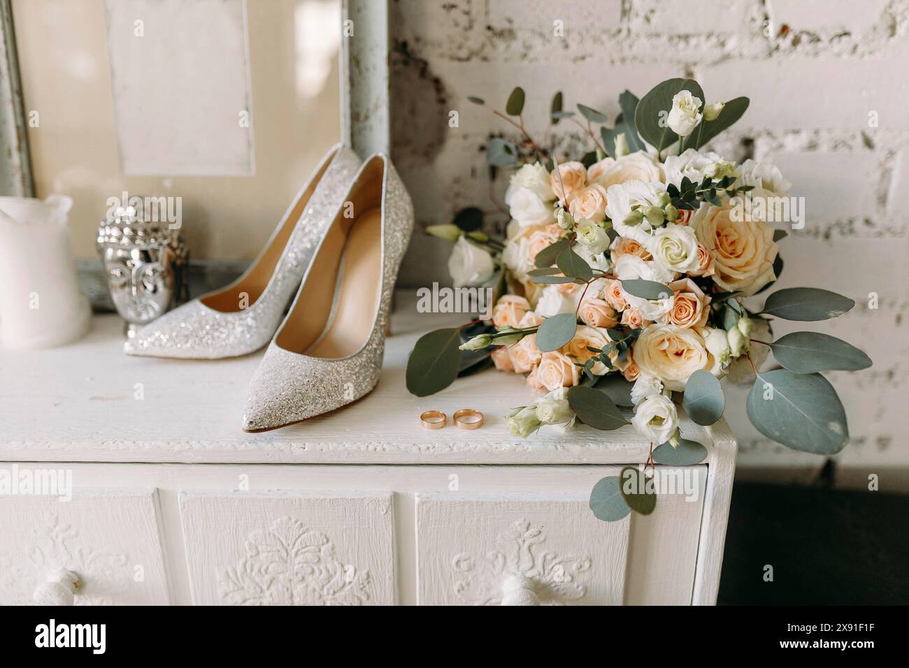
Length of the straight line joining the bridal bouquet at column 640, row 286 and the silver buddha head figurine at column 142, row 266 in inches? Looks like 18.1 inches.
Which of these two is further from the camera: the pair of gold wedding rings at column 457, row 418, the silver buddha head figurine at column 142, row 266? Farther: the silver buddha head figurine
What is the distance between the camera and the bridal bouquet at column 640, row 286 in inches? That's 24.9 inches.
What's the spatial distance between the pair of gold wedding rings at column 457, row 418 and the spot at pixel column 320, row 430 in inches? That's roughly 4.2 inches.
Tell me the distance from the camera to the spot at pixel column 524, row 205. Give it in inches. The depth is 29.4 inches.
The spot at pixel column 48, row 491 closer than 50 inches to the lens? yes
